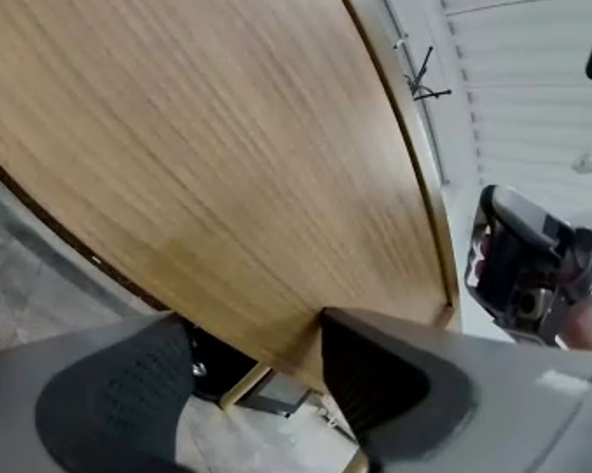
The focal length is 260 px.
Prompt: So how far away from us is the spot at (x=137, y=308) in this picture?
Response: 0.87 m

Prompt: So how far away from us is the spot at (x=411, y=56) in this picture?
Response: 1.98 m

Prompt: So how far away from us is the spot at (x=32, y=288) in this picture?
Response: 0.49 m

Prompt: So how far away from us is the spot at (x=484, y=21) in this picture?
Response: 1.57 m

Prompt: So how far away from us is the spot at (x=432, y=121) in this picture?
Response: 2.45 m

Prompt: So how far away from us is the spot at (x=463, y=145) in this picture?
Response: 2.58 m

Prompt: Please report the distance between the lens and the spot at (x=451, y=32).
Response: 1.82 m

